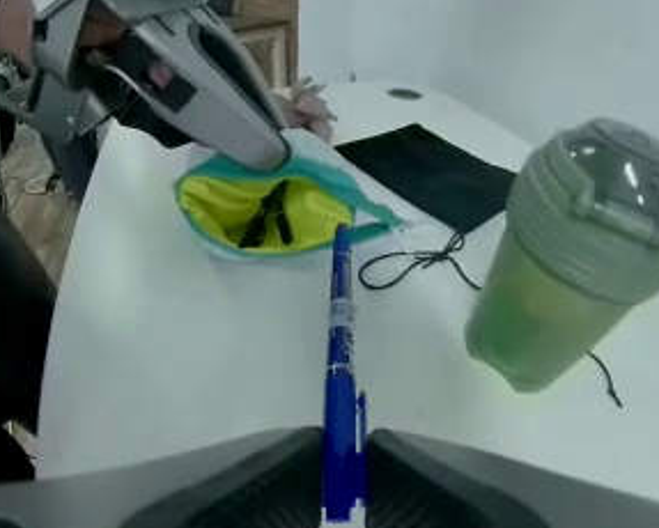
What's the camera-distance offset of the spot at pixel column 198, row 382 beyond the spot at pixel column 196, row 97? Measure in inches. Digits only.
2

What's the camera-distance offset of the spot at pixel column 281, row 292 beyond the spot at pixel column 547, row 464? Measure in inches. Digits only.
4

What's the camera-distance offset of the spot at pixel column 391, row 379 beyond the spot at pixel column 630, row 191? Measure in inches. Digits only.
4

